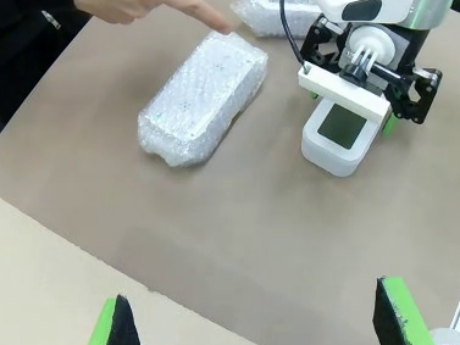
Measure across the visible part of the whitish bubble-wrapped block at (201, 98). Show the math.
Real size ≈ 8.5 cm
Opposite edges: (171, 76), (231, 121)
Size in the image = sqrt((231 - 171)^2 + (121 - 76)^2) = 75 px
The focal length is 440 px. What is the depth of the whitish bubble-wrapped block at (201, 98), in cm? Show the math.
Depth = focal length * real size / size in the image = 440 * 8.5 / 75 = 49.9 cm
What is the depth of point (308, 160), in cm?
50.1
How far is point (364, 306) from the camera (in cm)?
43.3
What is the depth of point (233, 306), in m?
0.441
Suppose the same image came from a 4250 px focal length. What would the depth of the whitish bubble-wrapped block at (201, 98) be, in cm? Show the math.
Depth = focal length * real size / size in the image = 4250 * 8.5 / 75 = 481.7 cm
